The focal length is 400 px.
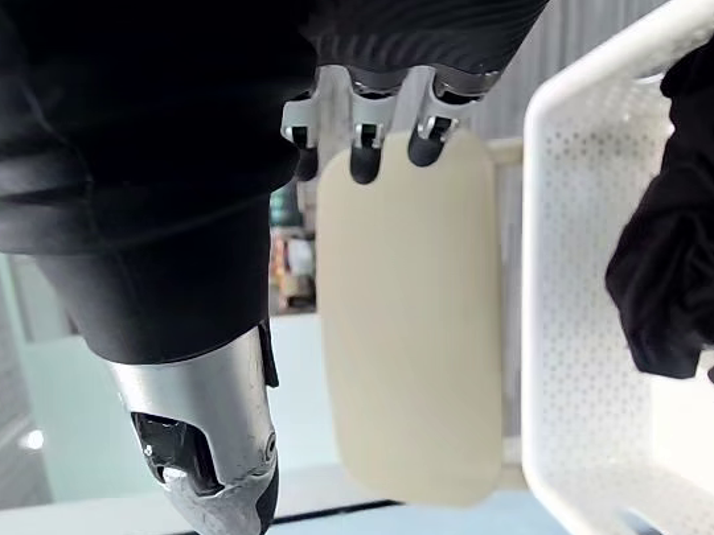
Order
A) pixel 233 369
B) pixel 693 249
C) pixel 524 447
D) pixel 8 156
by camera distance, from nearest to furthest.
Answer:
1. pixel 8 156
2. pixel 233 369
3. pixel 693 249
4. pixel 524 447

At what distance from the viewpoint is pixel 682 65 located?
0.277m

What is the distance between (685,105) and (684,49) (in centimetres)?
3.7

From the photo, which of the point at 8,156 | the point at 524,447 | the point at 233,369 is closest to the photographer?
the point at 8,156

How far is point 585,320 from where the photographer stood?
1.209 feet

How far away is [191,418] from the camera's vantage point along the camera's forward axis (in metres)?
0.060

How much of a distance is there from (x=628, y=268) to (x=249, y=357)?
351 millimetres

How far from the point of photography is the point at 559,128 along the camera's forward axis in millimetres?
347

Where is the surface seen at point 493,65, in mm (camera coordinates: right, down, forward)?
(31, -46, 95)

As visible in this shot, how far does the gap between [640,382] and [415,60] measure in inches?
15.86

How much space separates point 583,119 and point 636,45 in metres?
0.077

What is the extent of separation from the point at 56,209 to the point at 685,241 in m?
0.367

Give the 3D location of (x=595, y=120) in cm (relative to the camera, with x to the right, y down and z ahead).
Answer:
(18.8, -11.6, 33.8)

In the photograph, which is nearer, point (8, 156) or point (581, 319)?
point (8, 156)

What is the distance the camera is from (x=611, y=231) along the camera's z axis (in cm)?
35.4

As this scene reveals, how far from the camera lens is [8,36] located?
0.107ft

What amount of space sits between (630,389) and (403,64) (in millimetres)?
400

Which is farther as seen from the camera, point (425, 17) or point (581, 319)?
point (581, 319)

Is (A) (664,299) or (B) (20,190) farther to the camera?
(A) (664,299)

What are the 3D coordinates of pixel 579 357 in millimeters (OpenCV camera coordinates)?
(198, 81, 373)

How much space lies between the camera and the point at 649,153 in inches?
13.27

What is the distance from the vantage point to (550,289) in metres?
0.371

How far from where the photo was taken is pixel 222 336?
0.192 feet
